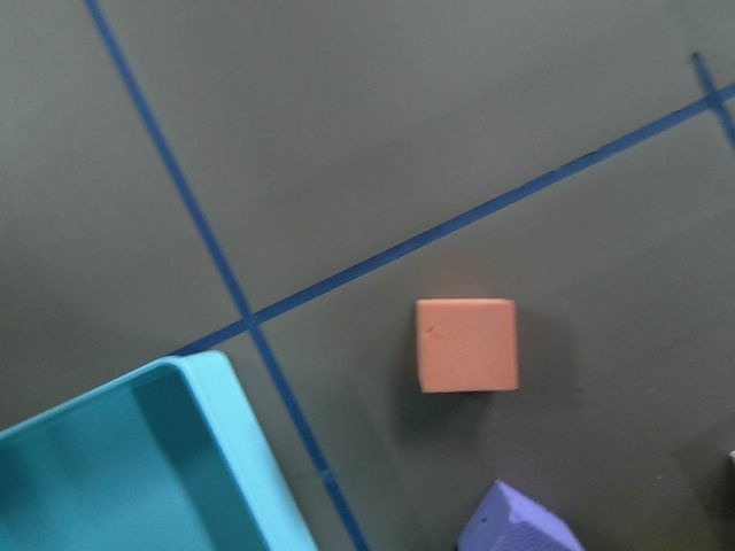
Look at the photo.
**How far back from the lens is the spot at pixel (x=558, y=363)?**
41.3 cm.

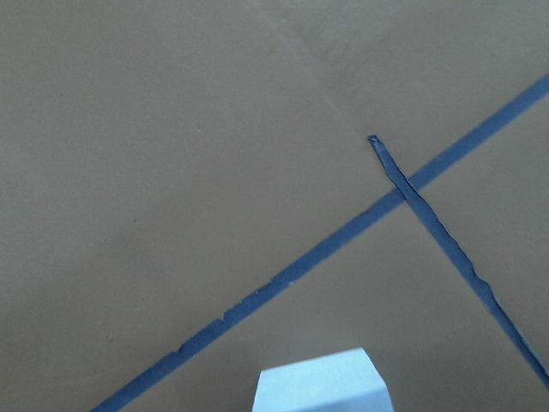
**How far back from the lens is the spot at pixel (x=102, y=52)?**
23.1 cm.

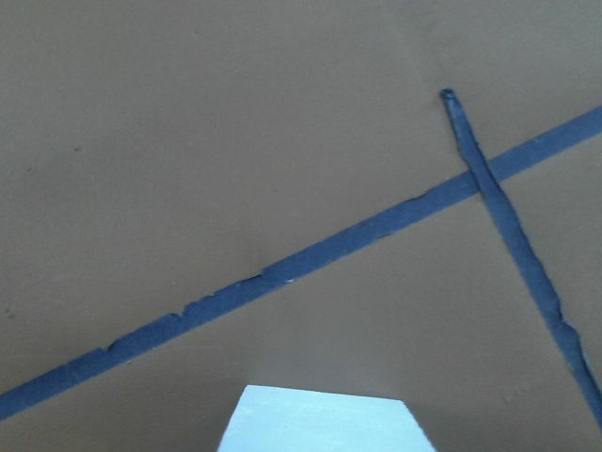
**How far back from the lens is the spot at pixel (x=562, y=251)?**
17.3 cm.

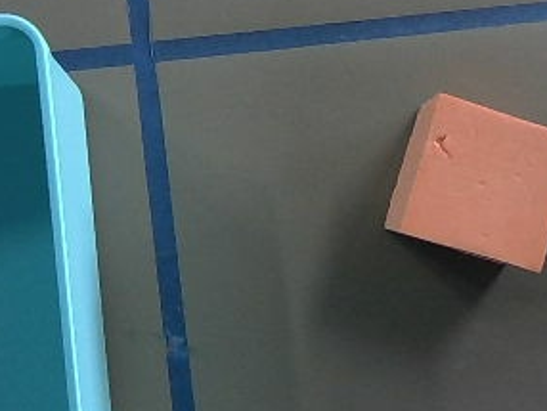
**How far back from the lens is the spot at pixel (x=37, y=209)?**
41.7 cm.

